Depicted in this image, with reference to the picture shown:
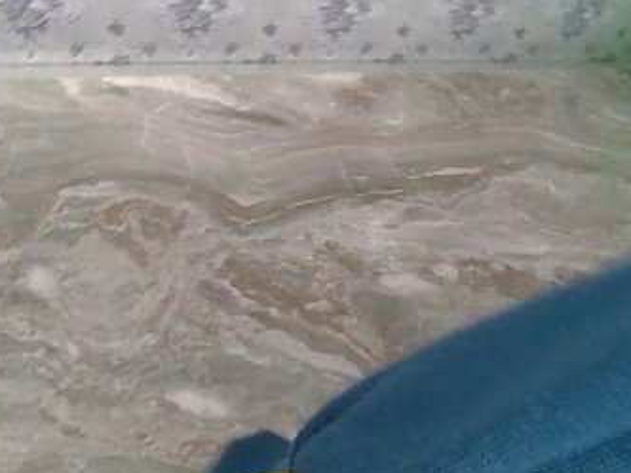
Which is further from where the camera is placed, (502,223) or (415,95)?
(415,95)

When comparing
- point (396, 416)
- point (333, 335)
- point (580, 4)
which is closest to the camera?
point (396, 416)

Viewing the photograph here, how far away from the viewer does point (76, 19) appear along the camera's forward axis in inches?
20.06

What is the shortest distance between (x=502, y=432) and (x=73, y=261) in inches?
14.84

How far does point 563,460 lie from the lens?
0.253 feet

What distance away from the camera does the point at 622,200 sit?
57.5cm

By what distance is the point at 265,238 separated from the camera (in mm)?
463

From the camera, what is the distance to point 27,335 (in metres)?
0.383

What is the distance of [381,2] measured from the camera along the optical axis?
58.3 cm

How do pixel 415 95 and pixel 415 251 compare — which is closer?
pixel 415 251

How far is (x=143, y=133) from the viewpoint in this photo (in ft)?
1.612

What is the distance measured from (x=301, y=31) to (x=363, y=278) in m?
0.223

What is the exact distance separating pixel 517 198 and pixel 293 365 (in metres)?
0.229

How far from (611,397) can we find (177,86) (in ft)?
1.599

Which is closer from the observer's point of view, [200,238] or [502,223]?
[200,238]

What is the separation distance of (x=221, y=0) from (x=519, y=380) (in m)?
0.498

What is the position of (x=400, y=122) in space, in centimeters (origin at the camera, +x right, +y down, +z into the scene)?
(6.3, -8.6, 56.5)

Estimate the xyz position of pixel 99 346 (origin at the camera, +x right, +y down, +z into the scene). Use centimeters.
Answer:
(-11.4, 5.8, 39.0)

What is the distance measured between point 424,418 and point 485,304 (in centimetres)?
40.3

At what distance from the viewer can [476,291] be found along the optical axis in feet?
1.579

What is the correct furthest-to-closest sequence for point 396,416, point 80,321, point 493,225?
point 493,225 > point 80,321 > point 396,416

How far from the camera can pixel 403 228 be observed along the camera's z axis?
1.636 feet

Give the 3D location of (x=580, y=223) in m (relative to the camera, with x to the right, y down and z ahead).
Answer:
(0.192, -0.009, 0.546)
